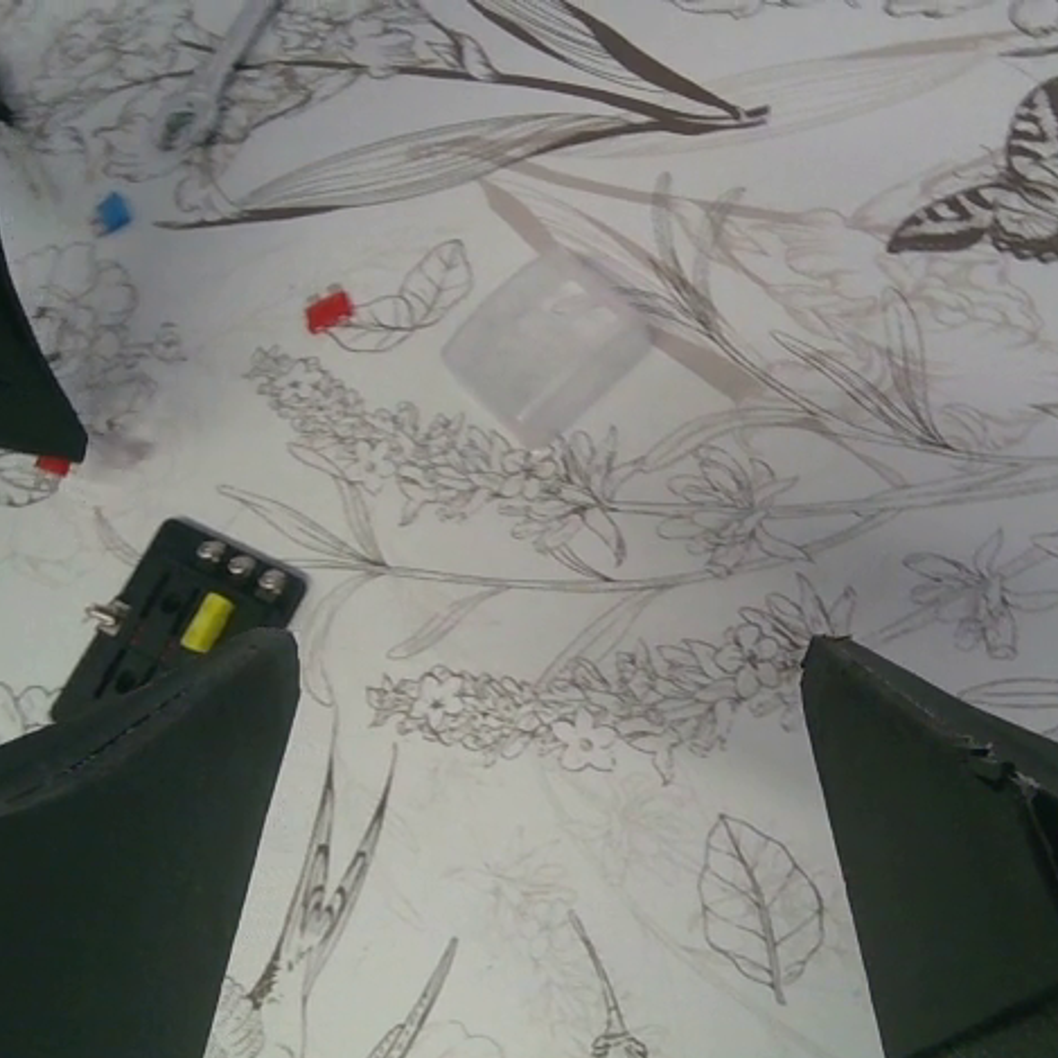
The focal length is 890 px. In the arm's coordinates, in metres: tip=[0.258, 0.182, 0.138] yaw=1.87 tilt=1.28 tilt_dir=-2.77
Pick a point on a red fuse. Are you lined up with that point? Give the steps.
Red fuse: pixel (325, 310)
Where the gripper would land, going straight down: (649, 770)
Offset right in the picture ≈ -0.124 m
Offset up in the picture ≈ 0.186 m
Picture right, in the arm's axes = (cos(yaw), sin(yaw)) = (cos(1.87), sin(1.87)) = (-0.295, 0.956)
Picture up, in the arm's axes = (-sin(yaw), cos(yaw)) = (-0.956, -0.295)
Move = offset right × picture right + offset up × picture up = -0.124 × (-0.295, 0.956) + 0.186 × (-0.956, -0.295) = (-0.141, -0.173) m
Target = tip + move = (0.258, 0.182) + (-0.141, -0.173) = (0.117, 0.009) m
Length of the move = √((-0.141)² + (-0.173)²) = 0.223 m
Lined up (within 0.02 m)? 0.223 ≥ 0.02, so no
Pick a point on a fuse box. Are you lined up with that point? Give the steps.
Fuse box: pixel (183, 621)
Where the gripper would land, going straight down: (649, 770)
Offset right in the picture ≈ -0.156 m
Offset up in the picture ≈ 0.052 m
Picture right, in the arm's axes = (cos(yaw), sin(yaw)) = (cos(1.87), sin(1.87)) = (-0.295, 0.956)
Picture up, in the arm's axes = (-sin(yaw), cos(yaw)) = (-0.956, -0.295)
Move = offset right × picture right + offset up × picture up = -0.156 × (-0.295, 0.956) + 0.052 × (-0.956, -0.295) = (-0.004, -0.164) m
Target = tip + move = (0.258, 0.182) + (-0.004, -0.164) = (0.254, 0.018) m
Length of the move = √((-0.004)² + (-0.164)²) = 0.164 m
Lined up (within 0.02 m)? 0.164 ≥ 0.02, so no
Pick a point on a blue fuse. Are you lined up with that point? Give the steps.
Blue fuse: pixel (111, 213)
Where the gripper would land, going straight down: (649, 770)
Offset right in the picture ≈ -0.243 m
Offset up in the picture ≈ 0.262 m
Picture right, in the arm's axes = (cos(yaw), sin(yaw)) = (cos(1.87), sin(1.87)) = (-0.295, 0.956)
Picture up, in the arm's axes = (-sin(yaw), cos(yaw)) = (-0.956, -0.295)
Move = offset right × picture right + offset up × picture up = -0.243 × (-0.295, 0.956) + 0.262 × (-0.956, -0.295) = (-0.179, -0.310) m
Target = tip + move = (0.258, 0.182) + (-0.179, -0.310) = (0.079, -0.128) m
Length of the move = √((-0.179)² + (-0.310)²) = 0.358 m
Lined up (within 0.02 m)? 0.358 ≥ 0.02, so no
